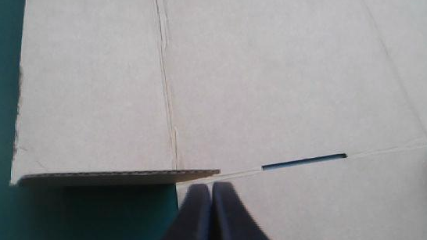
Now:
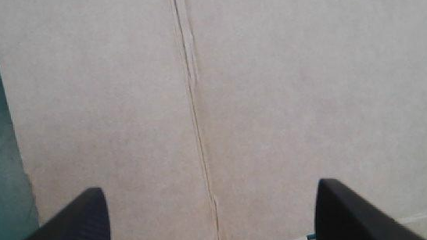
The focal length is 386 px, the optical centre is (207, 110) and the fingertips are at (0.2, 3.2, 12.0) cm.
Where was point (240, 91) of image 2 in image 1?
[201, 52]
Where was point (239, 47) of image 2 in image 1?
[201, 25]
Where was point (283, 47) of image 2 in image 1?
[234, 26]
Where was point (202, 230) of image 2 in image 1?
[160, 155]
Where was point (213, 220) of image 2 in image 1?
[172, 147]
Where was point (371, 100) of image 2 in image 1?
[308, 61]
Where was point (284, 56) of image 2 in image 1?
[235, 31]
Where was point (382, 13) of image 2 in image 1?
[307, 8]
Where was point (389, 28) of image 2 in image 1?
[314, 16]
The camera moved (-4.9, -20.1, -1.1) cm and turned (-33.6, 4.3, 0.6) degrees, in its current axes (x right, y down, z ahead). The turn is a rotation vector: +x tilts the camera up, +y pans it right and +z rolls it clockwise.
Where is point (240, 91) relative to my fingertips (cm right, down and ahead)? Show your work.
In image 1: (201, 52)
Lens distortion: small
Corrected for the turn = (201, 52) rotated by (33.6, -4.3, -0.6) degrees = (162, -240)
Parallax in y = -240 - 91 = -331 px
Pixels from centre = -240 - 110 = -350 px
Depth = (focal length × move down - pixels from centre × move ahead) / parallax = (386 × (-20.1) - (-350) × (-1.1)) / (-331) = (-7758.6 - 385) / (-331) = -8143.6 / (-331) = 24.6 cm
Right of the camera = (x - centre x) × depth / focal length = (240 - 207) × 24.6 / 386 = 2.1 cm
Down from the camera = (y - centre y) × depth / focal length = (91 - 110) × 24.6 / 386 = -1.2 cm
From the fingertips = (right, down, depth) - fingertips = (2.1, -1.2, 24.6) - (0.2, 3.2, 12.0) = (1.9, -4.4, 12.6) cm
If I closed now, would that point be between the fingertips? no
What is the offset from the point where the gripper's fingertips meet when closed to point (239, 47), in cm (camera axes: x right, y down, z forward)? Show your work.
In image 1: (201, 25)
Lens distortion: small
Corrected for the turn = (201, 25) rotated by (33.6, -4.3, -0.6) degrees = (160, -291)
Parallax in y = -291 - 47 = -338 px
Pixels from centre = -291 - 110 = -401 px
Depth = (focal length × move down - pixels from centre × move ahead) / parallax = (386 × (-20.1) - (-401) × (-1.1)) / (-338) = (-7758.6 - 441.1) / (-338) = -8199.7 / (-338) = 24.3 cm
Right of the camera = (x - centre x) × depth / focal length = (239 - 207) × 24.3 / 386 = 2.0 cm
Down from the camera = (y - centre y) × depth / focal length = (47 - 110) × 24.3 / 386 = -4.0 cm
From the fingertips = (right, down, depth) - fingertips = (2.0, -4.0, 24.3) - (0.2, 3.2, 12.0) = (1.8, -7.2, 12.3) cm
If I closed now, would that point be between the fingertips? no
